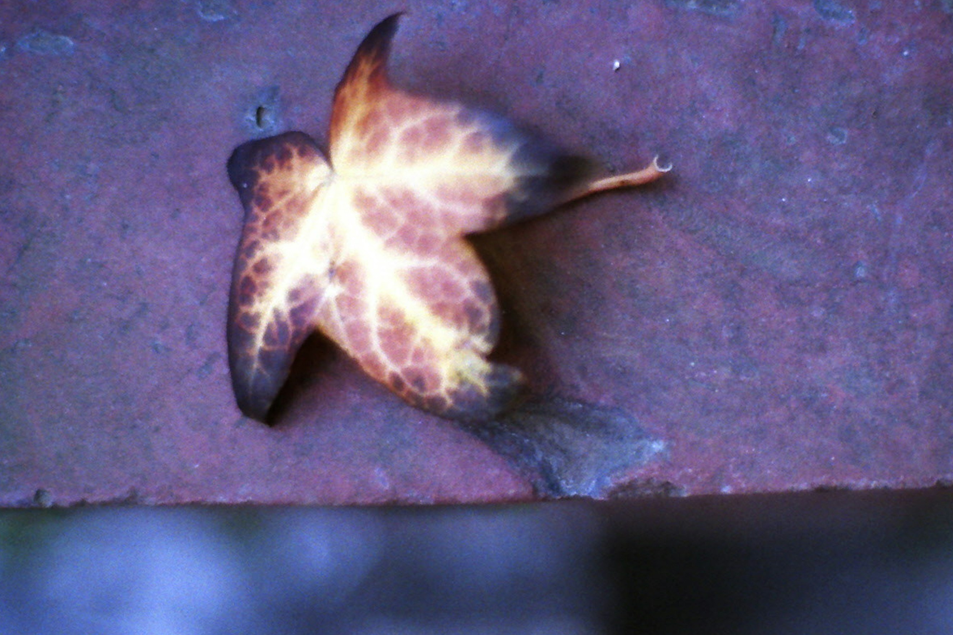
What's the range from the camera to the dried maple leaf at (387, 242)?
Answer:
18.6 centimeters
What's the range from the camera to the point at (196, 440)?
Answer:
20.4 centimeters
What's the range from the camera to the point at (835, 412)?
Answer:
19.5 centimeters
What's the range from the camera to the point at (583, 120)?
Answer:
19.5 centimeters
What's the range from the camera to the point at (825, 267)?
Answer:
19.4 centimeters
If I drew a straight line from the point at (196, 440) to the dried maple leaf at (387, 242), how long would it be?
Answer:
5.6 centimeters
